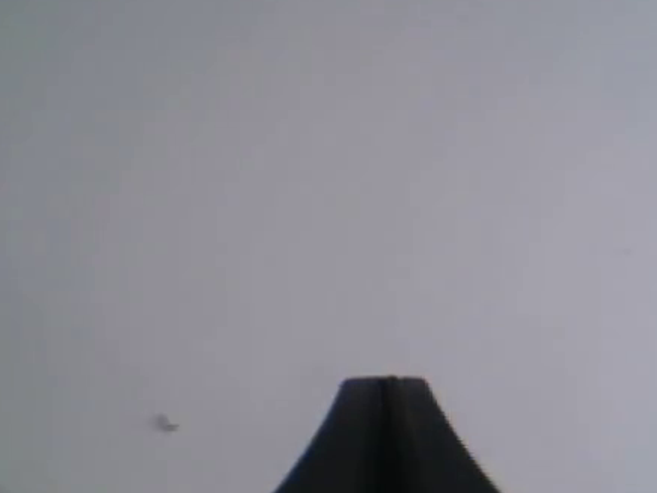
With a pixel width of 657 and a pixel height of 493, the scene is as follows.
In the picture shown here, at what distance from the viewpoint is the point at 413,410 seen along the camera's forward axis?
0.10 metres

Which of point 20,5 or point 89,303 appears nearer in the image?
point 20,5

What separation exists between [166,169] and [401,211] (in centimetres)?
21.0

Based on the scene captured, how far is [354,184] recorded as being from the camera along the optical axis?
0.67 metres

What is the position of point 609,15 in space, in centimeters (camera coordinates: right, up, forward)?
(25.3, 20.8, 65.3)

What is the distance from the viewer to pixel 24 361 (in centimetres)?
64.8

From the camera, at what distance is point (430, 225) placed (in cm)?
68.8

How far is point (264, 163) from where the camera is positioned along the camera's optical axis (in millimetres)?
645

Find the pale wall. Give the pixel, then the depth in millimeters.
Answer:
[505, 130], 672 millimeters

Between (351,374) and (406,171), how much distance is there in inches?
7.98

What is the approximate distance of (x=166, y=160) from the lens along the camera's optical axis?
2.065ft

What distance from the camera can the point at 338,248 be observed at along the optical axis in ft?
2.23

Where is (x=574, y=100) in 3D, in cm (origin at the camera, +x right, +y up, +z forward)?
(22.8, 13.5, 67.1)

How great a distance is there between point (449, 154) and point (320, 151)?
120 mm

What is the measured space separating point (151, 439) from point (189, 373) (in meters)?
0.07

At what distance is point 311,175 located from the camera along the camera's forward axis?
2.150 feet

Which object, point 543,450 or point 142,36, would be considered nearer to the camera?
point 142,36

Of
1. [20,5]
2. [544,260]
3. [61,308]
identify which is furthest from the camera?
[544,260]
